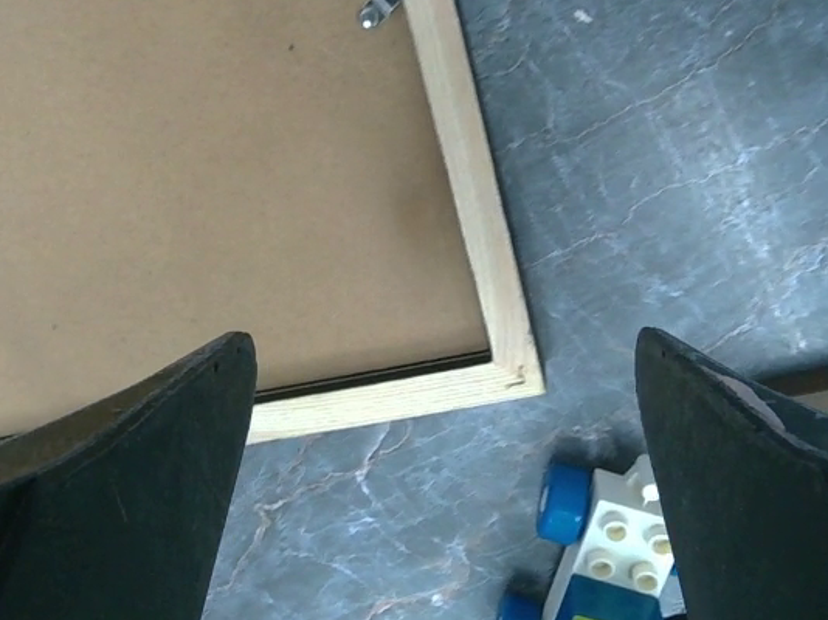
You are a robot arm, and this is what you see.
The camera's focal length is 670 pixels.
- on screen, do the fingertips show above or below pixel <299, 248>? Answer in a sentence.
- The fingertips appear below pixel <299, 248> in the 2D image.
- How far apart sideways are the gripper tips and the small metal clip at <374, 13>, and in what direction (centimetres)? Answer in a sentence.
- For the fingers to line up with the small metal clip at <374, 13>, the hand should shift 2.1 centimeters to the left.
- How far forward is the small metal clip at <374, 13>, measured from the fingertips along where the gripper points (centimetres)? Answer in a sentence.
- Measured along the approach axis, the fingertips are short of the small metal clip at <374, 13> by 11.0 centimeters.
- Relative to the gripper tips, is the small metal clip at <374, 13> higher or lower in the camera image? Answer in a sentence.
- The small metal clip at <374, 13> is higher in the camera image.
